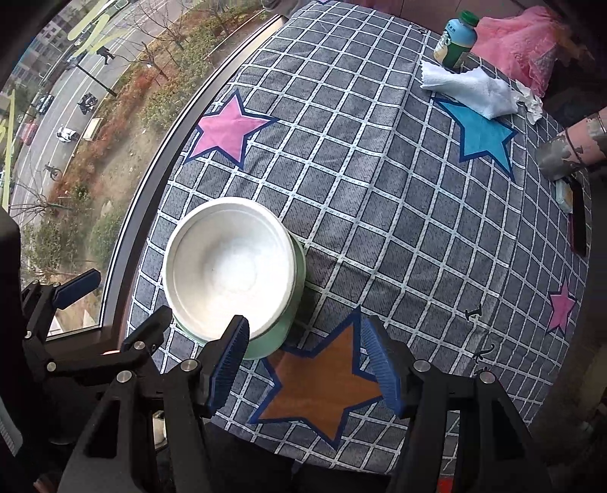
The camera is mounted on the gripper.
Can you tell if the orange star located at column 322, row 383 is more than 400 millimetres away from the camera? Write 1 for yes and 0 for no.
0
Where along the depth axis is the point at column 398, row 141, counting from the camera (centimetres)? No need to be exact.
Around 25 centimetres
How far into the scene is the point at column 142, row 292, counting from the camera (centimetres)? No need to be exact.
Around 26 centimetres
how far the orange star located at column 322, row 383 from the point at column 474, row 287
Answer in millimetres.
Around 225 millimetres
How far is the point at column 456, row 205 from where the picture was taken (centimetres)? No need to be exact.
Around 24 centimetres
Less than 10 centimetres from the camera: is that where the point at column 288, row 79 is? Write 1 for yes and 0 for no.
0
